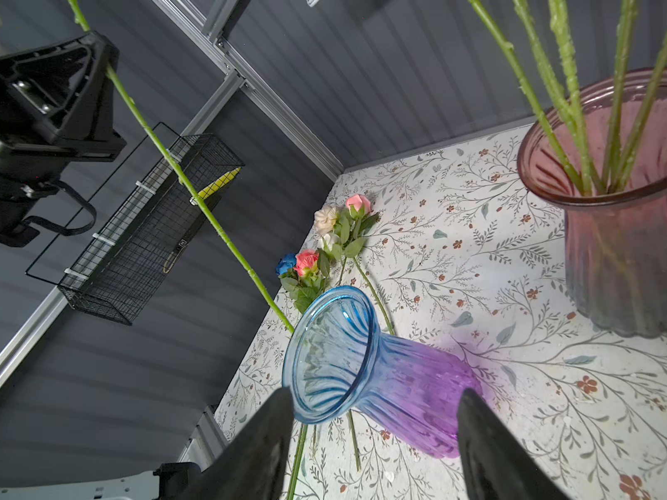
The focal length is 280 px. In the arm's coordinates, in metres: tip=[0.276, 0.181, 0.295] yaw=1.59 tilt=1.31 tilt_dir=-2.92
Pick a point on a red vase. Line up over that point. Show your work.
Red vase: pixel (635, 269)
Spot straight below the gripper: (557, 486)
Error right in the image ≈ 0.122 m
Error up in the image ≈ 0.100 m
Image right, in the arm's axes = (cos(yaw), sin(yaw)) = (cos(1.59), sin(1.59)) = (-0.019, 1.000)
Image up, in the arm's axes = (-sin(yaw), cos(yaw)) = (-1.000, -0.019)
Move = error right · image right + error up · image up = 0.122 · (-0.019, 1.000) + 0.100 · (-1.000, -0.019) = (-0.102, 0.120) m
Goal = tip + move = (0.276, 0.181) + (-0.102, 0.120) = (0.174, 0.301) m
Length of the move = √((-0.102)² + 0.120²) = 0.157 m
Lined up before moving (within 0.02 m)? 0.157 ≥ 0.02, so no
